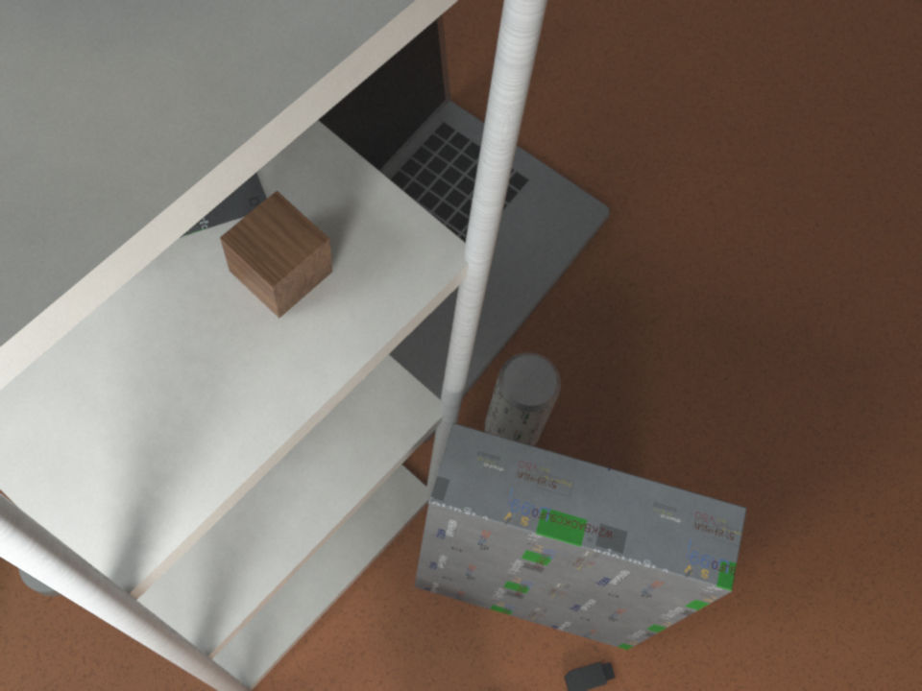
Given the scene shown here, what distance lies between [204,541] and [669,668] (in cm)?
45.7

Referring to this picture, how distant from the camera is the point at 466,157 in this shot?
1.135 m

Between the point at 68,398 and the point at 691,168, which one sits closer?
the point at 68,398

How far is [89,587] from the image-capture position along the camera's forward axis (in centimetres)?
40.8

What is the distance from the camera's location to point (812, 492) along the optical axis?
1037mm

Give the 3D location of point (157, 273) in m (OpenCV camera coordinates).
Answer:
(-0.148, -0.035, 0.534)

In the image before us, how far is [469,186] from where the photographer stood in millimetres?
1122

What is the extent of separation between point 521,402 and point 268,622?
29.0 cm

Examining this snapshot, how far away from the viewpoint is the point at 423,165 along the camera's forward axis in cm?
112.9

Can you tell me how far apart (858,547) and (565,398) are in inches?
11.99

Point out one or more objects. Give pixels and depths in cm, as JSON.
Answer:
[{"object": "block", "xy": [278, 253], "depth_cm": 50.3}, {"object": "can", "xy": [523, 398], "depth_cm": 91.0}]

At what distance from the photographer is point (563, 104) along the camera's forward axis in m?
1.184

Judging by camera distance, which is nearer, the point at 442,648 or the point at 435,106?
the point at 442,648

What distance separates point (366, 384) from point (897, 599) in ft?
1.837

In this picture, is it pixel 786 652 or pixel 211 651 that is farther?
pixel 786 652

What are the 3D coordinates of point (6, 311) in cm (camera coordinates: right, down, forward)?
(-11.0, -0.8, 26.6)

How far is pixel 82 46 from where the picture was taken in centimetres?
29.6

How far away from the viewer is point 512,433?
96.9 cm
